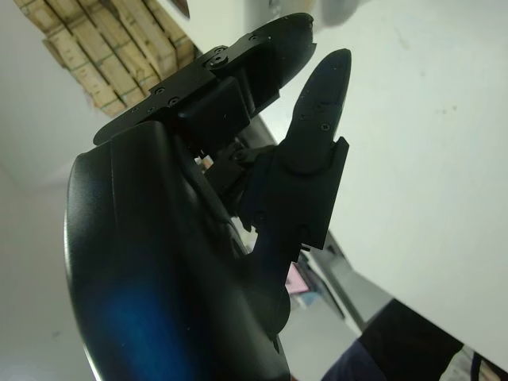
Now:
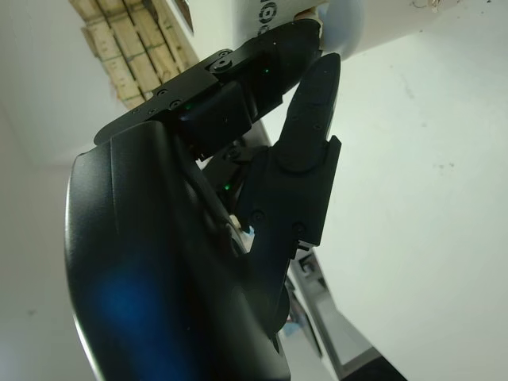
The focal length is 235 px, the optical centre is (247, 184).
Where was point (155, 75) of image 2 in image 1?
[128, 75]
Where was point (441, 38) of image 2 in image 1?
out of view
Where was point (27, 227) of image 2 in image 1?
[33, 252]
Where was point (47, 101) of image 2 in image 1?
[24, 123]
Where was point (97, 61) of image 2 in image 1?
[65, 71]
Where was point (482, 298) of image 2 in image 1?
[498, 230]
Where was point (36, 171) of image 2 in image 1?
[29, 196]
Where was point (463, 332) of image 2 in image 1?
[483, 265]
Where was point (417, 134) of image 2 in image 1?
[417, 84]
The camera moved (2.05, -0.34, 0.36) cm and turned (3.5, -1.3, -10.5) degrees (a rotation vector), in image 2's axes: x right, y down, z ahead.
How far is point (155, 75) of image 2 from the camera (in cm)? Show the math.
Match in image 1: (128, 75)
Lens distortion: small
Corrected for the turn = (128, 75) rotated by (-3.5, 1.3, 10.5) degrees = (157, 74)
Parallax in x = 157 − 155 = 2 px, too small to triangulate
Depth by eye ≈ 234.8 cm
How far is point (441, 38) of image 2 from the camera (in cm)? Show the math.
Match in image 1: out of view, so can't triangulate
Depth by eye ≈ 16.6 cm
